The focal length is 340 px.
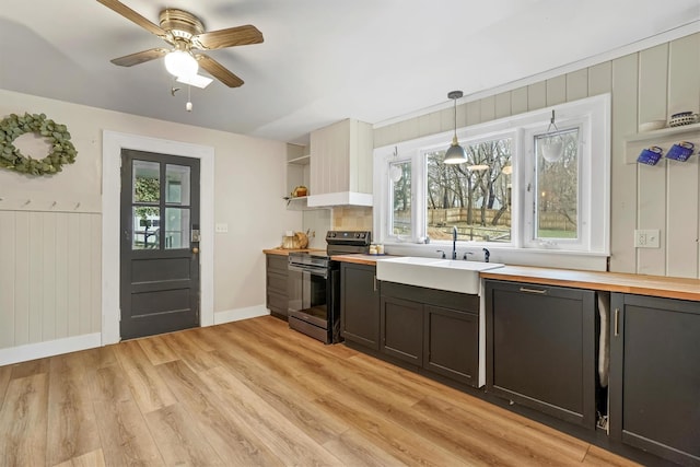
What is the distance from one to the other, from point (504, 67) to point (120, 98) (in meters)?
3.28

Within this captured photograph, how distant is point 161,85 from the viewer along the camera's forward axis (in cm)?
280

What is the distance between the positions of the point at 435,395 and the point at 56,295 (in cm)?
346

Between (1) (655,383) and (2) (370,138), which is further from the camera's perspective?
(2) (370,138)

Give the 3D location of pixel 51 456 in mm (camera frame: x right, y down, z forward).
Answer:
(-1533, 1147, 1728)

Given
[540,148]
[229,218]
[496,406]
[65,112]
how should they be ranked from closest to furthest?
[496,406]
[540,148]
[65,112]
[229,218]

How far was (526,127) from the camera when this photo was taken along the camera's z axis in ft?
8.82

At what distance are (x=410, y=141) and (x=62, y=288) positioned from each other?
3643 millimetres

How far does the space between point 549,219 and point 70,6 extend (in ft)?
10.9

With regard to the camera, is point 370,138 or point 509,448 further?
point 370,138

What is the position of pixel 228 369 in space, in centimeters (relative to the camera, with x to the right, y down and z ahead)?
(-102, 113, 280)

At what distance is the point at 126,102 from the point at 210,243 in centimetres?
165

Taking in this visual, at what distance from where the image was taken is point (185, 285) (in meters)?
3.84

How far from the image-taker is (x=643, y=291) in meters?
1.63

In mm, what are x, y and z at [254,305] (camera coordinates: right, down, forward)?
(-1255, 947, 4406)

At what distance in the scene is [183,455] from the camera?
5.72ft

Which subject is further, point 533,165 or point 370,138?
point 370,138

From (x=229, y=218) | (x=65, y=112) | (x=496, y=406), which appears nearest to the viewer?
(x=496, y=406)

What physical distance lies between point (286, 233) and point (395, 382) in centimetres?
269

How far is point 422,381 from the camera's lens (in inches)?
102

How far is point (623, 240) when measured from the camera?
7.20 ft

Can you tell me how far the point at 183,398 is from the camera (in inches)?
91.2

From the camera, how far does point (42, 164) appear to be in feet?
9.74
